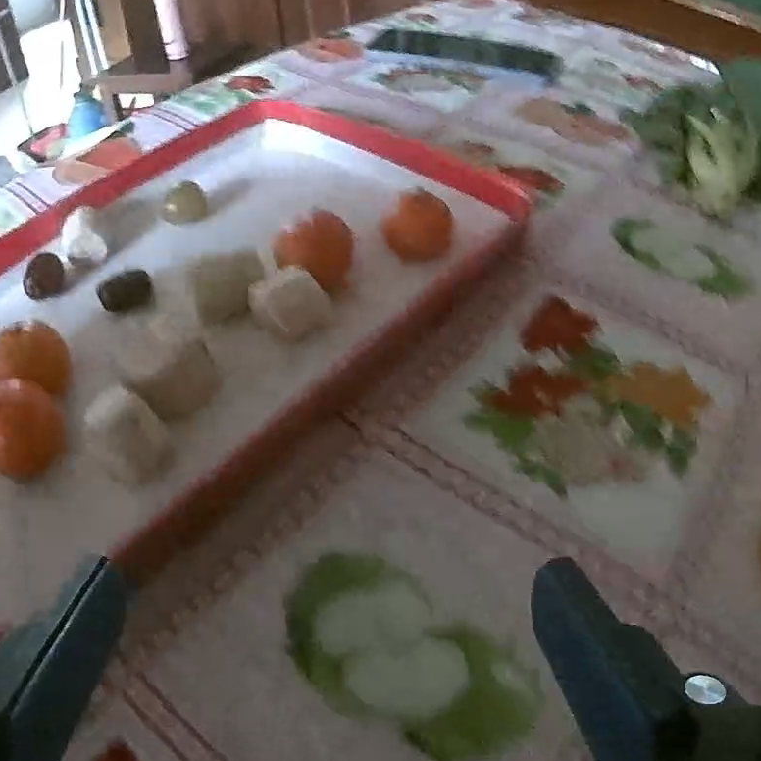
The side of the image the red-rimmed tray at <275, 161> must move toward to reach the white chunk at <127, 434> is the left.
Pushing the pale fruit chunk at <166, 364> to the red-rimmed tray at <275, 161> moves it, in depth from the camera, farther
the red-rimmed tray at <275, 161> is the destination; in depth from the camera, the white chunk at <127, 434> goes farther
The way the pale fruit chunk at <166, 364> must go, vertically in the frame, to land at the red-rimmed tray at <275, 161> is up.
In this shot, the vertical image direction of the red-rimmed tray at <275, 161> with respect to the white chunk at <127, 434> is up.
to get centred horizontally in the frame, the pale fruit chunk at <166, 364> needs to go right.
